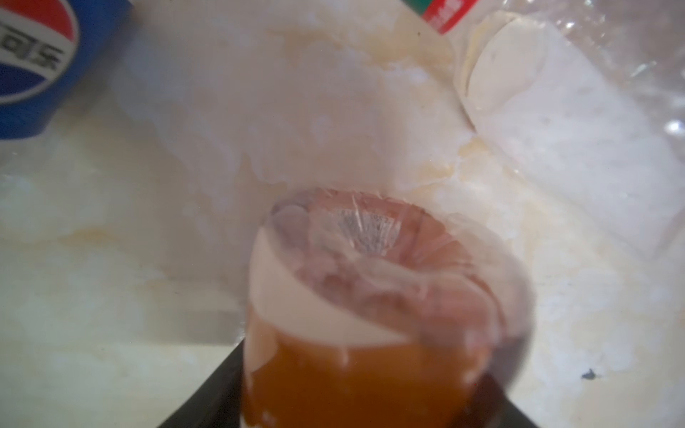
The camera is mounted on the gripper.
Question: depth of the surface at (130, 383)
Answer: 9.5 cm from the camera.

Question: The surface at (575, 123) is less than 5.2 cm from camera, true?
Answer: No.

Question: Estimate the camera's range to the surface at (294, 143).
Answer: 8.5 cm or so.

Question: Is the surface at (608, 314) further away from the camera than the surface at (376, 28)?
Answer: Yes.

